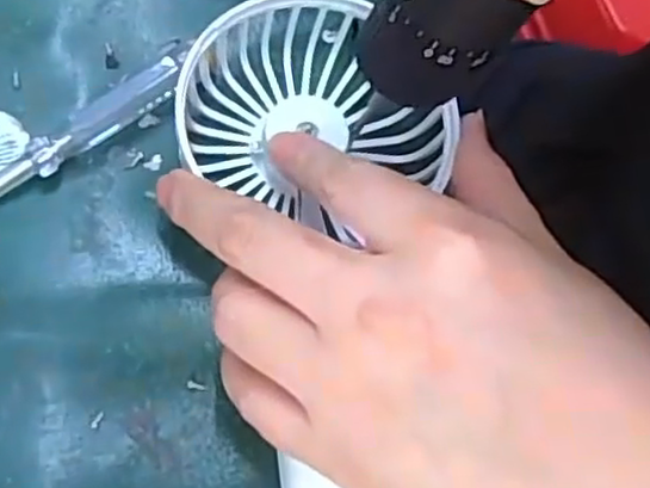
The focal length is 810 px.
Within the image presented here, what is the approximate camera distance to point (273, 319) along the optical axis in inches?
8.32

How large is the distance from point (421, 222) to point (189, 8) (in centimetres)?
14.4

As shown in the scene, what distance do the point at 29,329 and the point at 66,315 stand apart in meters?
0.013

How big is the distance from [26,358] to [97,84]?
0.101 meters

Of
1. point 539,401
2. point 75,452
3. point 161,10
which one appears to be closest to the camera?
point 539,401

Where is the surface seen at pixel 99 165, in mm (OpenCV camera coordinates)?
(-78, -27, 273)

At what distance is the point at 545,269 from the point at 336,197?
0.056m

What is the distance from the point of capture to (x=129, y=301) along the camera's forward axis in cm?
25.8

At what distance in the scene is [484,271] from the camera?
0.200m

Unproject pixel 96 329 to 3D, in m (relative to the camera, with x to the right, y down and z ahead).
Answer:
(-0.073, 0.028, 0.253)

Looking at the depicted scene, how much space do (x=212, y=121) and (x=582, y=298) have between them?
13.5 cm

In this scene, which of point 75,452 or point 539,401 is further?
point 75,452

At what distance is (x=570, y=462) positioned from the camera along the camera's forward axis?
0.201 meters

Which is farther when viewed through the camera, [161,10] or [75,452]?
[161,10]

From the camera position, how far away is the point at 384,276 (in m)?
0.203

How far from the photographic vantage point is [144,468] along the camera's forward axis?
24.6 centimetres

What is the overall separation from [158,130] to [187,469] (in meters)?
0.116

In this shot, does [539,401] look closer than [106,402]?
Yes

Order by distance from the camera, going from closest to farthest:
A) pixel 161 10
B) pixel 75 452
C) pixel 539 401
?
pixel 539 401, pixel 75 452, pixel 161 10

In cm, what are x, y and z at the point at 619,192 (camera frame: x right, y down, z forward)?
(8.0, -1.5, 24.8)

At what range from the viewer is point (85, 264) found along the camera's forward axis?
25.6cm

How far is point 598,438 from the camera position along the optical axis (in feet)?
0.660

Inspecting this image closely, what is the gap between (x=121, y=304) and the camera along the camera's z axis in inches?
10.10
